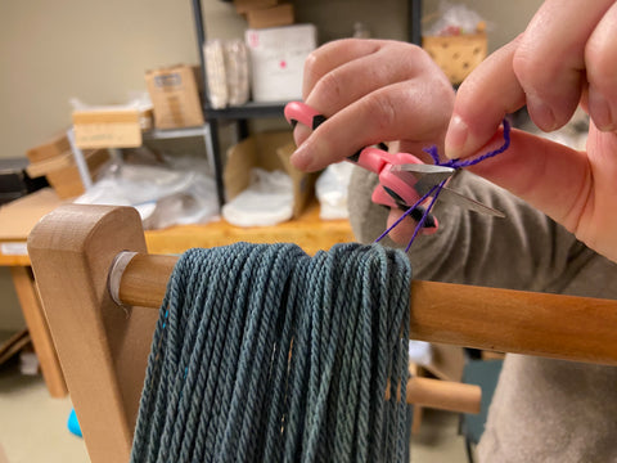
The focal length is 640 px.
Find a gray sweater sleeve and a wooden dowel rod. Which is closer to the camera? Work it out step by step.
Gray sweater sleeve: pixel (482, 241), depth ≈ 60.7 cm
Wooden dowel rod: pixel (442, 395), depth ≈ 73.4 cm
Depths: 60.7 < 73.4
Answer: gray sweater sleeve
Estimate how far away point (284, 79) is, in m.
1.091
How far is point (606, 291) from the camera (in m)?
0.562
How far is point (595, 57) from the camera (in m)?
0.395
